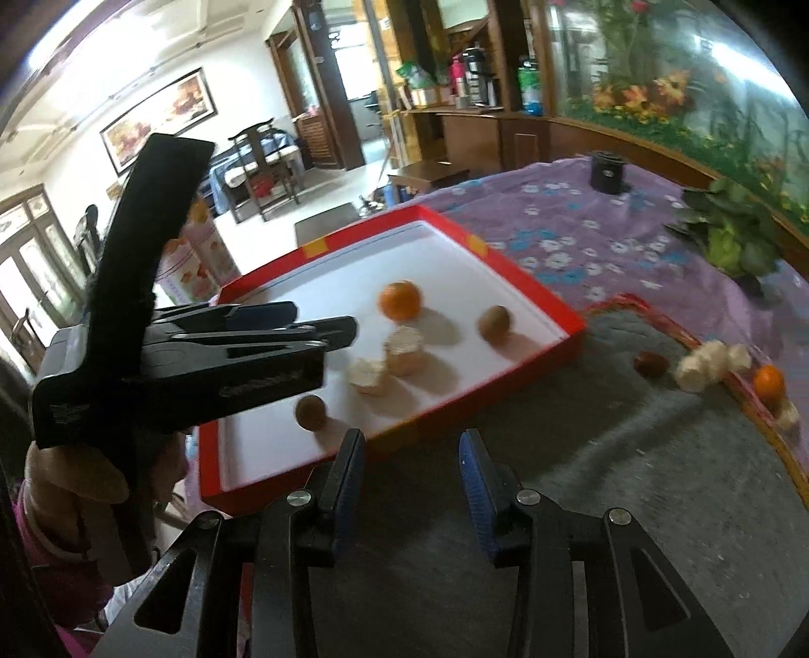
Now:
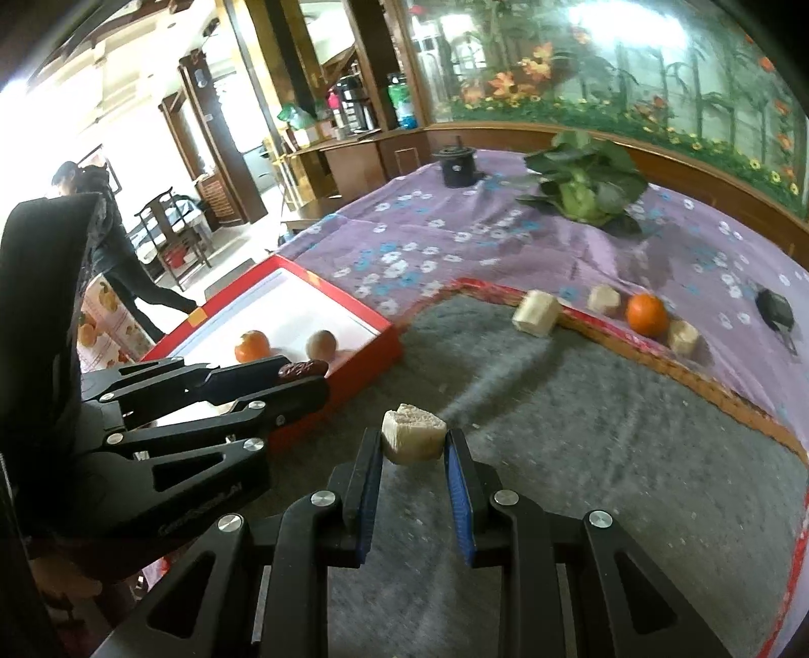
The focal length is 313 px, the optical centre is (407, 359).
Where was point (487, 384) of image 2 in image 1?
[653, 413]
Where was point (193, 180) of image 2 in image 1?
[293, 117]
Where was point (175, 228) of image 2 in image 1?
[268, 159]
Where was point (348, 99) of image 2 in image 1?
[473, 70]
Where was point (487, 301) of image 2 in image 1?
[654, 326]
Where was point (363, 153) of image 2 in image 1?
[481, 127]
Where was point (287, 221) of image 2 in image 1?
[393, 176]
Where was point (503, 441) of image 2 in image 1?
[659, 472]
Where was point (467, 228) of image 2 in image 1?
[623, 240]
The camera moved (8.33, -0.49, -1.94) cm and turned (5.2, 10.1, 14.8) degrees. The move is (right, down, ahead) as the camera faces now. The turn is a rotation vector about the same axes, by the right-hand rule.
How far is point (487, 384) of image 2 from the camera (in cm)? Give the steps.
Match in image 1: (653, 413)
Lens distortion: too large to triangulate
Depth by eye ≈ 19.4 cm
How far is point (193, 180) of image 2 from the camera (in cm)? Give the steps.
Match in image 1: (293, 117)
Lens distortion: too large to triangulate
Depth by eye ≈ 321.9 cm
